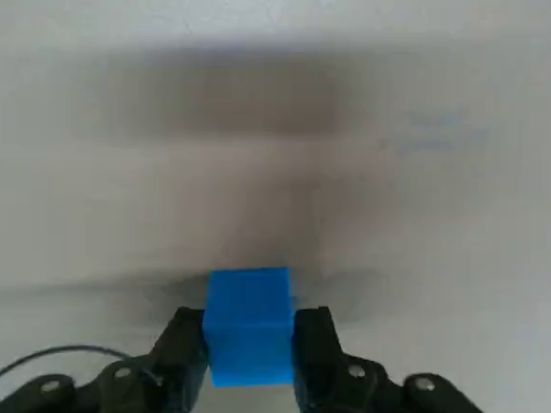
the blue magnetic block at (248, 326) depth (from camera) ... 5.0 in
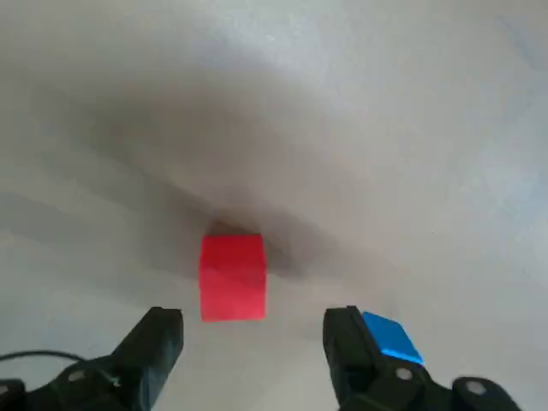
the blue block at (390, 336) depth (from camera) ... 9.0 in
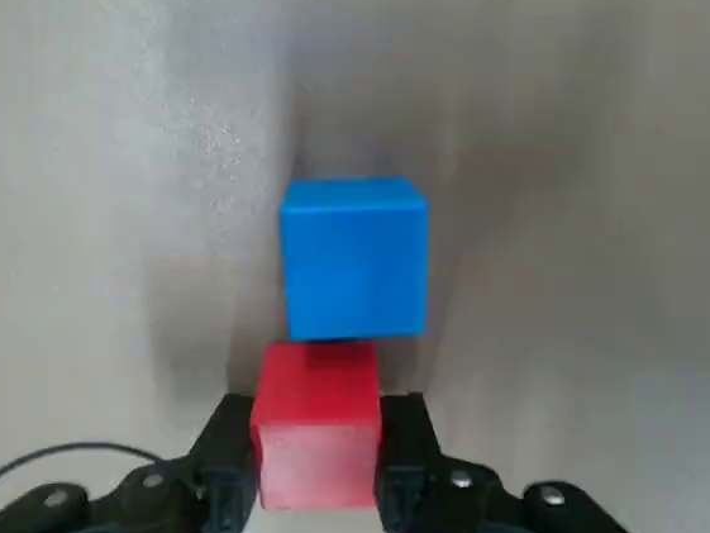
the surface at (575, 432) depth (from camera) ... 7.2 in
